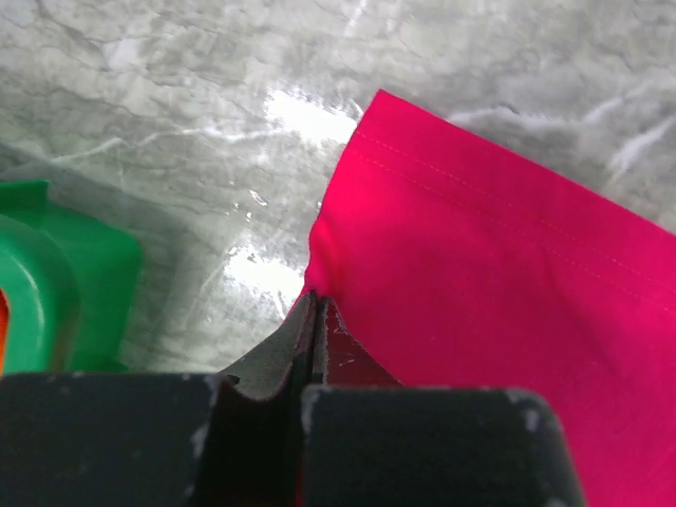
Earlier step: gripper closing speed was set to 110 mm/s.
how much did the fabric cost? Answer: Can't tell the price from a photo.
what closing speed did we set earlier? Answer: 110 mm/s
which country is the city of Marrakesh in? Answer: Marrakesh is in Morocco.
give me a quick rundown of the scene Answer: A bright pinkish-red piece of fabric with a stitched hem lies on a shiny grey marbled surface. Dark gripper fingers come in from the bottom, with their tips at the fabric's edge. Part of a green plastic object shows at the left.
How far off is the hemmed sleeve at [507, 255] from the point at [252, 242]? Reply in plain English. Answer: Straight-line distance, the point at [252, 242] to the hemmed sleeve at [507, 255]: 8.9 centimeters.
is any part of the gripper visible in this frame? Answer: Yes, at the bottom.
